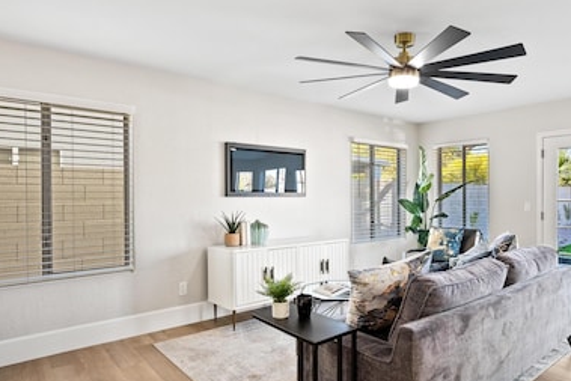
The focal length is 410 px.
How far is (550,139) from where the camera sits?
4.68m

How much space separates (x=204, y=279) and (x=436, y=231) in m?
3.01

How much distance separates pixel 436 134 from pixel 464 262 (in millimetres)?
3907

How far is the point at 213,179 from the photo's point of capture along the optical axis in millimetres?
4314

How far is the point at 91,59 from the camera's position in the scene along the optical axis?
3714 mm

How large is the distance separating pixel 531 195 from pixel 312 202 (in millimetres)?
2729

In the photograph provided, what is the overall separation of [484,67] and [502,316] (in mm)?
2459

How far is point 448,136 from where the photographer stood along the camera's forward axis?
230 inches

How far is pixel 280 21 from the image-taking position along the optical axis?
2.87 meters

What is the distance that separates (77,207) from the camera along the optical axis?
3605 mm

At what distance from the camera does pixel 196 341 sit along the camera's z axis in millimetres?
3595

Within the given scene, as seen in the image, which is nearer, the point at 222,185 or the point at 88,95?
the point at 88,95

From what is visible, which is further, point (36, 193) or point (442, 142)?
point (442, 142)

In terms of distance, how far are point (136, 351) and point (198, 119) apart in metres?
2.17

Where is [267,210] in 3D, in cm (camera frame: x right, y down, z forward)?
(-17, 23, 468)

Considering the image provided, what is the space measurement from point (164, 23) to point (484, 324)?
2776 mm

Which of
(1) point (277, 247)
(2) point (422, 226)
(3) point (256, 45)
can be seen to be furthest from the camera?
(2) point (422, 226)

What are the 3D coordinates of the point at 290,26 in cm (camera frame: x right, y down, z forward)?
(5, -113, 294)

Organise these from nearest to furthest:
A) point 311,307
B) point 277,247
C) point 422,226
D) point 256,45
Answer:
point 311,307
point 256,45
point 277,247
point 422,226

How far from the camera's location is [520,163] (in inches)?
195

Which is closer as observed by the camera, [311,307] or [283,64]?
[311,307]

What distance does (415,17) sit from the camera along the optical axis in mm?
2661

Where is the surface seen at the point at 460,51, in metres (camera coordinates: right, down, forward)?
(1.40, -1.10, 3.19)
